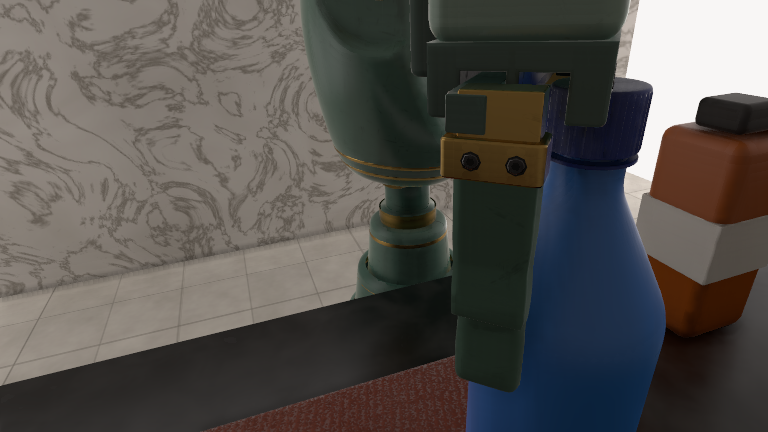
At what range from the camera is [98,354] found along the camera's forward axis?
5.862 feet

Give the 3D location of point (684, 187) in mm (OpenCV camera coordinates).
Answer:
(270, -26, 407)

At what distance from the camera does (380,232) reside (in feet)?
3.166

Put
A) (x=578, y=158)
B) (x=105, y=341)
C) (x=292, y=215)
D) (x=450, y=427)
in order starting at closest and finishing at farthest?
(x=578, y=158) < (x=450, y=427) < (x=105, y=341) < (x=292, y=215)

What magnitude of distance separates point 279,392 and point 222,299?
180.8cm

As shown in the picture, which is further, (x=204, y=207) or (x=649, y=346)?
(x=204, y=207)

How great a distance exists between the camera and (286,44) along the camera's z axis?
2.152 m

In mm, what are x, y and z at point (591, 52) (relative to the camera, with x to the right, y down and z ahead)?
(48, -38, 104)

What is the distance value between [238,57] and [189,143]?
0.474m

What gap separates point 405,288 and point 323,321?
10.8 cm

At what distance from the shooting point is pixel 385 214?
3.170 ft

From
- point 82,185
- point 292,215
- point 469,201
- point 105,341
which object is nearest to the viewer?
point 469,201

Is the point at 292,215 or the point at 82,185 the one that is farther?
the point at 292,215

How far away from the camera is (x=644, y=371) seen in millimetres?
168

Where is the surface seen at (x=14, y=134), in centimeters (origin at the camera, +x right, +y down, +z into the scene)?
(-157.9, -34.8, 193.6)

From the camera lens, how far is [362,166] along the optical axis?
83.3 cm

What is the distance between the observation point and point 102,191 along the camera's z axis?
7.022 ft

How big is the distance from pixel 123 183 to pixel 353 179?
1.139 m

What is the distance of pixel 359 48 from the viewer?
2.249 ft

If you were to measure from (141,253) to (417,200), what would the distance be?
1910mm

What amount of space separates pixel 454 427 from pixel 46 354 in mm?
2052

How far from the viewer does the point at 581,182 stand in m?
0.158

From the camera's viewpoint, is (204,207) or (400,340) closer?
(400,340)
